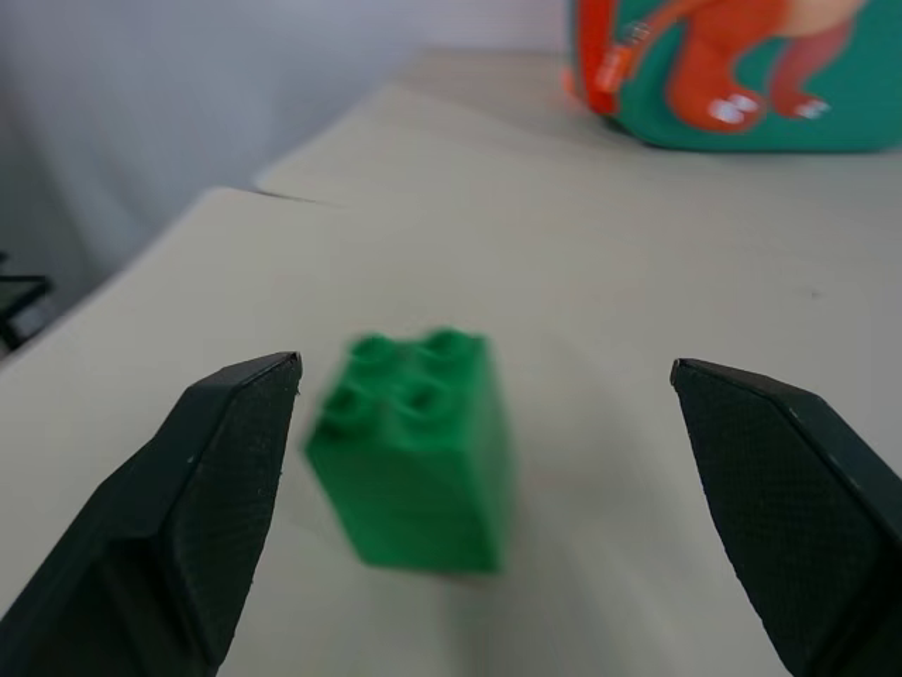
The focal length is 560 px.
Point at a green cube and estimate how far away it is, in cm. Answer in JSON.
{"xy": [412, 449], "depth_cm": 10.5}
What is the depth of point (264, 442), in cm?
8.4
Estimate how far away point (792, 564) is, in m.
0.07
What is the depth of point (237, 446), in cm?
7.3
